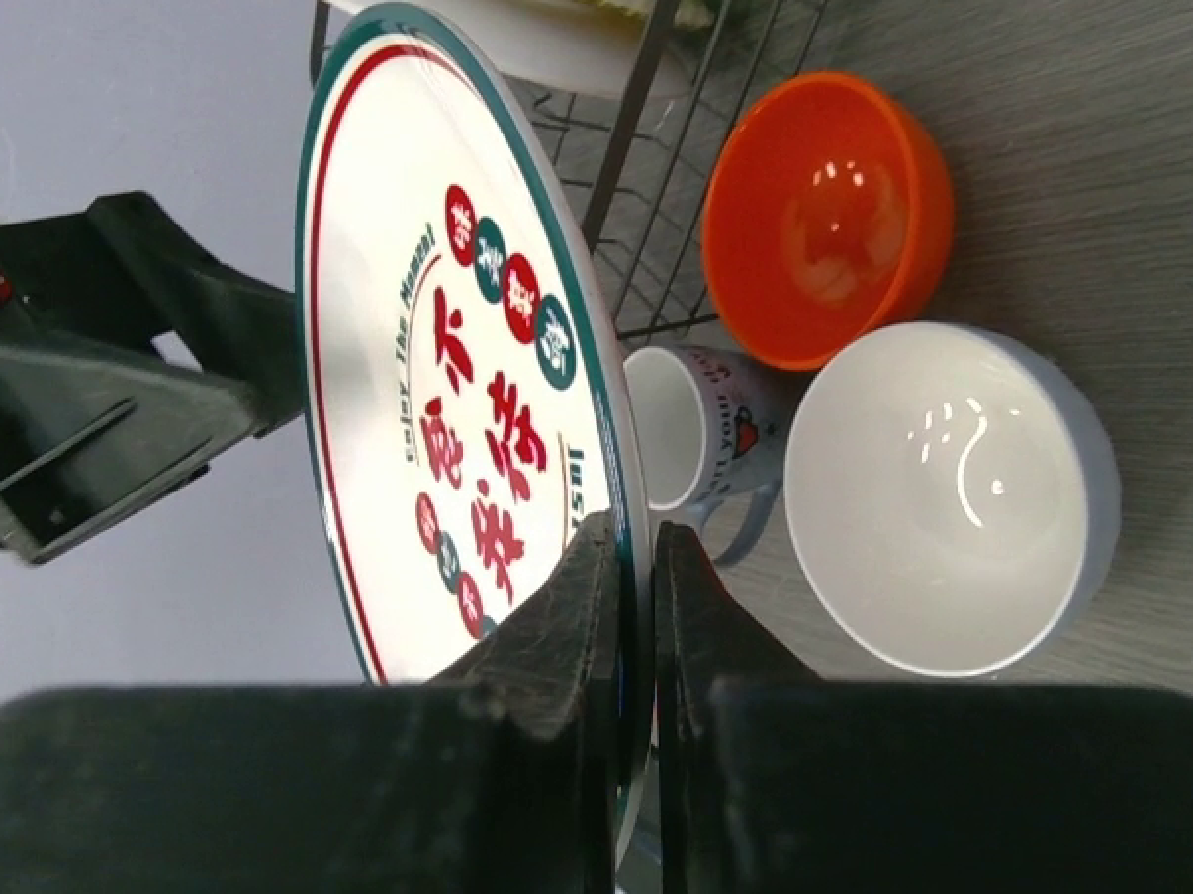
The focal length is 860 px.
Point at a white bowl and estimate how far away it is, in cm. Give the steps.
Pixel: (952, 473)
Edges: (830, 365), (1063, 624)
Span in the image = √((1063 - 830)² + (624 - 365)²) = 348 px
Physical span ≈ 11.6 cm
Depth = focal length · physical span / span in the image = 860 · 11.6 / 348 = 28.7 cm
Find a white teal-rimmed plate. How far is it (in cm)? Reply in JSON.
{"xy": [463, 360], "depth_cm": 20.3}
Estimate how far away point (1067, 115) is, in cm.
30.1
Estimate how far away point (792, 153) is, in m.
0.350
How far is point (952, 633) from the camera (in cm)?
28.3
